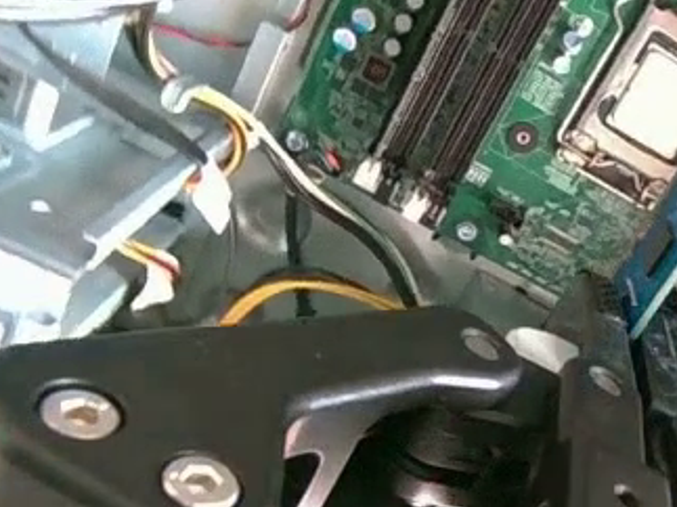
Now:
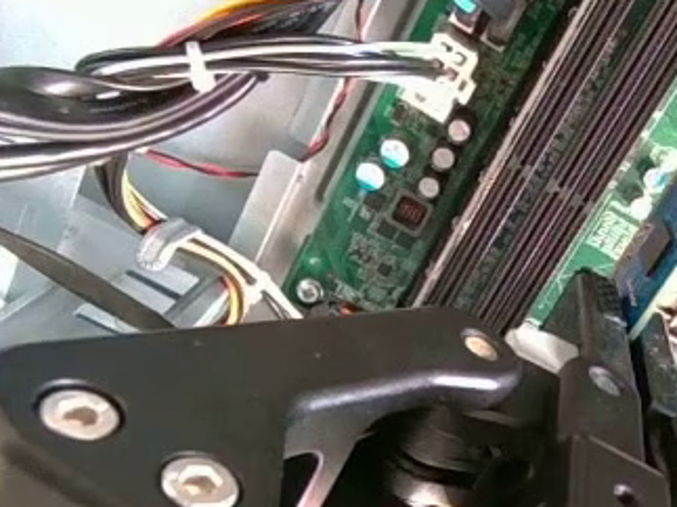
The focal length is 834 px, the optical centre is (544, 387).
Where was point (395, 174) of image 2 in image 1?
[364, 39]
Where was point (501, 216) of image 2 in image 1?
[450, 75]
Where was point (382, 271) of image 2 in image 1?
[356, 124]
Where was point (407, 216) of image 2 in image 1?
[375, 74]
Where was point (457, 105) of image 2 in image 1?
out of view
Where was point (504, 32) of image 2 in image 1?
out of view
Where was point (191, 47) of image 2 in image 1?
out of view
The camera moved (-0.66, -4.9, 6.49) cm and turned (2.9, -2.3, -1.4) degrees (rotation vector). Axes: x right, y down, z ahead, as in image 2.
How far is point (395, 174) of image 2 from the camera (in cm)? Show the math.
In image 1: (364, 39)
Lens distortion: small
With the camera's turn undone = (364, 39) rotated by (-2.9, 2.3, 1.4) degrees = (410, 86)
Disparity in y = 86 - 174 = -88 px
Pixels from centre = 86 - 387 = -301 px
Depth = (focal length * move down - pixels from centre * move ahead) / disparity = (834 * (-4.9) - (-301) * 6.49) / (-88) = (-4086.6 - (-1953.49)) / (-88) = -2133.11 / (-88) = 24.2 cm
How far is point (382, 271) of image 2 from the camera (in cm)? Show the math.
In image 1: (356, 124)
Lens distortion: small
With the camera's turn undone = (356, 124) rotated by (-2.9, 2.3, 1.4) degrees = (399, 168)
Disparity in y = 168 - 271 = -103 px
Pixels from centre = 168 - 387 = -219 px
Depth = (focal length * move down - pixels from centre * move ahead) / disparity = (834 * (-4.9) - (-219) * 6.49) / (-103) = (-4086.6 - (-1421.31)) / (-103) = -2665.29 / (-103) = 25.9 cm
